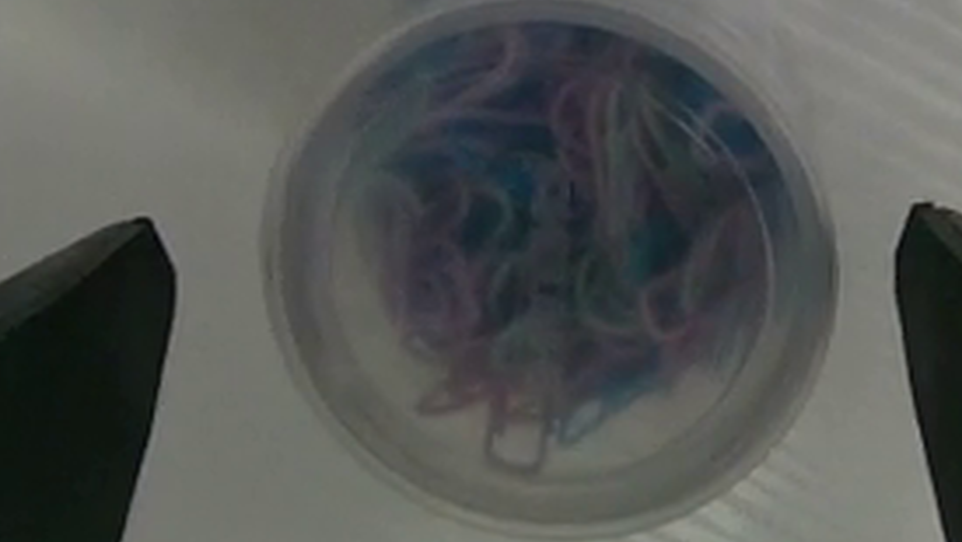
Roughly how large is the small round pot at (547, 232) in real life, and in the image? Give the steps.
Real size ≈ 6.0 cm
Edges: (388, 46), (719, 488)
Apparent size = sqrt((719 - 388)^2 + (488 - 46)^2) = 552 px
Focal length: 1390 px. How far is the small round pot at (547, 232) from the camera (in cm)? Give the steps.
Depth = focal length * real size / apparent size = 1390 * 6.0 / 552 = 15.1 cm
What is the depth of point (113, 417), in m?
0.132
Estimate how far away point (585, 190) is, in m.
0.147
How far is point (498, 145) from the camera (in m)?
0.147
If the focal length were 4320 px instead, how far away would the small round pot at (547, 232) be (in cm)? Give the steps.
Depth = focal length * real size / apparent size = 4320 * 6.0 / 552 = 47.0 cm
